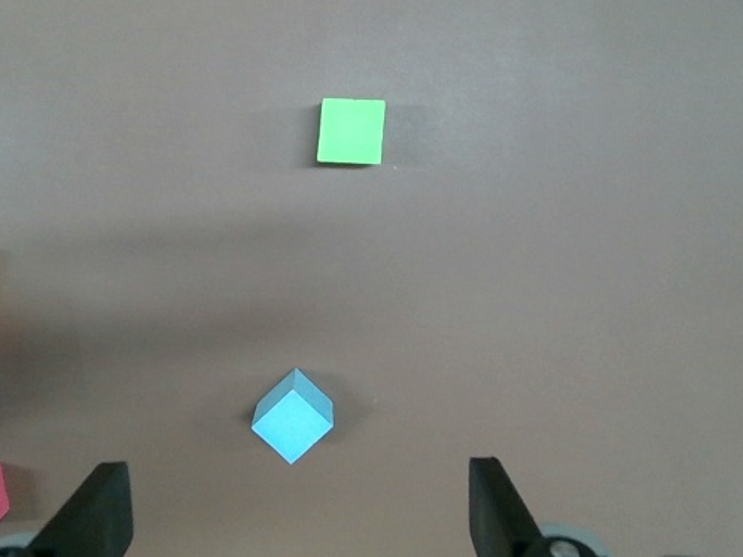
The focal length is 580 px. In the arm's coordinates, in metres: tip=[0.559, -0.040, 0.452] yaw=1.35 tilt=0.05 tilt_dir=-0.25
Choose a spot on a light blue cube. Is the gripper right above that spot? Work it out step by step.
Light blue cube: at (295, 414)
Going straight down, the gripper lands at: (325, 242)
Error right in the picture ~ -0.033 m
Error up in the picture ~ -0.169 m
Picture right, in the arm's axes = (cos(yaw), sin(yaw)) = (cos(1.35), sin(1.35)) = (0.219, 0.976)
Picture up, in the arm's axes = (-sin(yaw), cos(yaw)) = (-0.976, 0.219)
Move = error right * picture right + error up * picture up = -0.033 * (0.219, 0.976) + (-0.169) * (-0.976, 0.219) = (0.158, -0.069) m
New position = tip + move = (0.559, -0.040) + (0.158, -0.069) = (0.717, -0.109) m
Distance to move = sqrt(0.158**2 + (-0.069)**2) = 0.172 m
Lined up (within 0.02 m)? 0.172 >= 0.02, so no
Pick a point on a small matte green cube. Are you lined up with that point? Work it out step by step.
Small matte green cube: at (352, 121)
Going straight down, the gripper lands at: (325, 242)
Error right in the picture ~ 0.027 m
Error up in the picture ~ 0.120 m
Picture right, in the arm's axes = (cos(yaw), sin(yaw)) = (cos(1.35), sin(1.35)) = (0.219, 0.976)
Picture up, in the arm's axes = (-sin(yaw), cos(yaw)) = (-0.976, 0.219)
Move = error right * picture right + error up * picture up = 0.027 * (0.219, 0.976) + 0.120 * (-0.976, 0.219) = (-0.111, 0.053) m
New position = tip + move = (0.559, -0.040) + (-0.111, 0.053) = (0.448, 0.013) m
Distance to move = sqrt((-0.111)**2 + 0.053**2) = 0.123 m
Lined up (within 0.02 m)? 0.123 >= 0.02, so no
